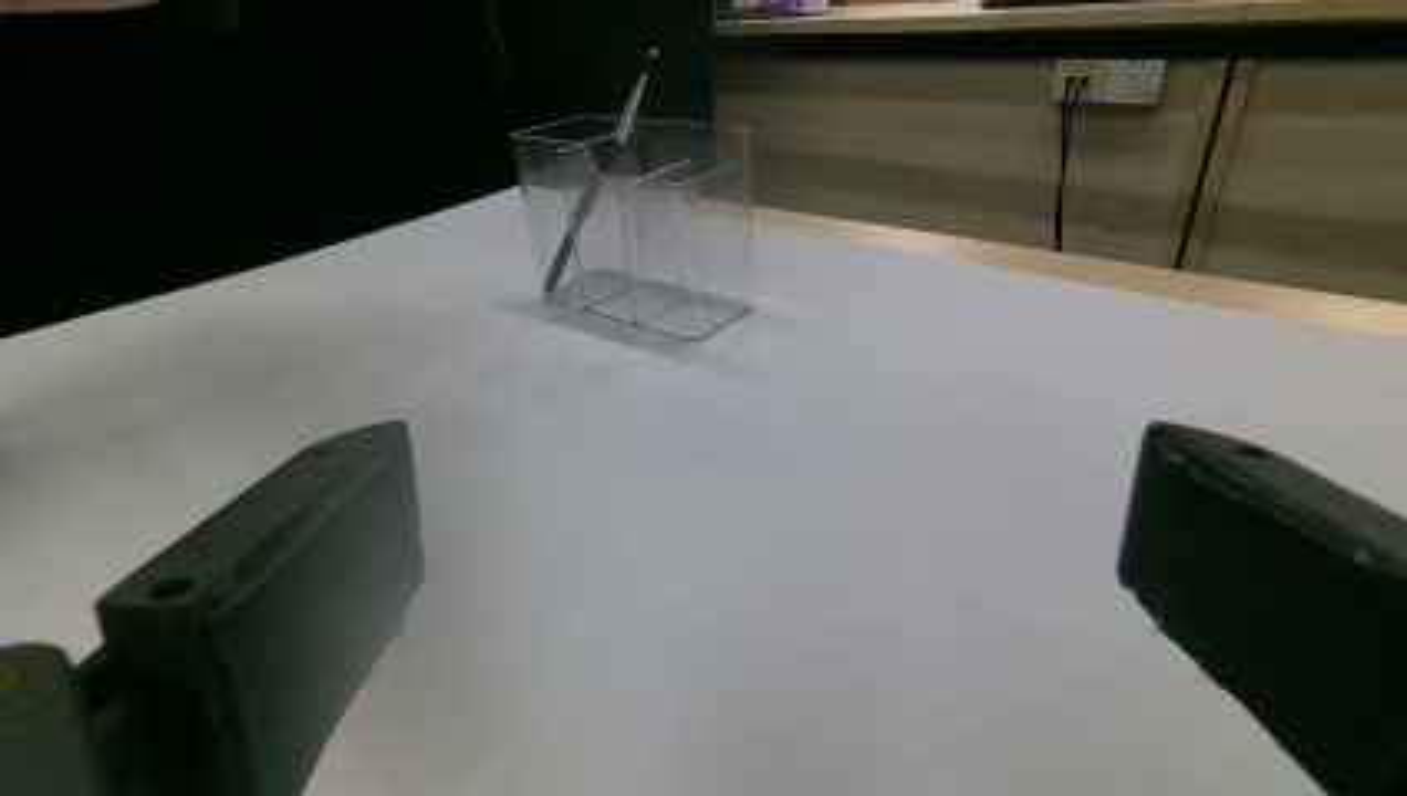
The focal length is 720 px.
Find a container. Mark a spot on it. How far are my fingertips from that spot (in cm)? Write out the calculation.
Where the fingertips would meet: pixel (758, 452), depth ≈ 11.2 cm
Container: pixel (642, 223), depth ≈ 36.3 cm
Forward = object depth − fingertip depth = 36.3 − 11.2 = 25.1 cm
Right of the fingertips ≈ -3.8 cm
Down from the fingertips ≈ -9.7 cm
Total distance = √(forward² + right² + down²) = √(25.1² + (-3.8)² + (-9.7)²) = 27.2 cm
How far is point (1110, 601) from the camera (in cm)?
21.2
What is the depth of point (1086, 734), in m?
0.177
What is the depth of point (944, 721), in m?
0.184
